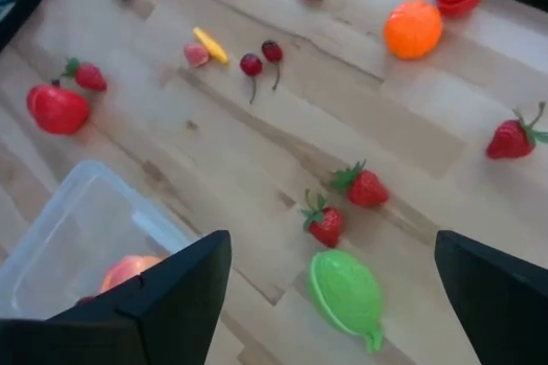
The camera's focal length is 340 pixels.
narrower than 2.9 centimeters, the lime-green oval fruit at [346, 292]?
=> nope
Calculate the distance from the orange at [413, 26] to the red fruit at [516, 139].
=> As the crow flies, the orange at [413, 26] to the red fruit at [516, 139] is 13.0 centimeters.
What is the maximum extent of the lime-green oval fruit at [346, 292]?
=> The actual length of the lime-green oval fruit at [346, 292] is close to 7.2 centimeters.
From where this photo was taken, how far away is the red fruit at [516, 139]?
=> From where the picture was taken, the red fruit at [516, 139] is about 26.3 centimeters away.
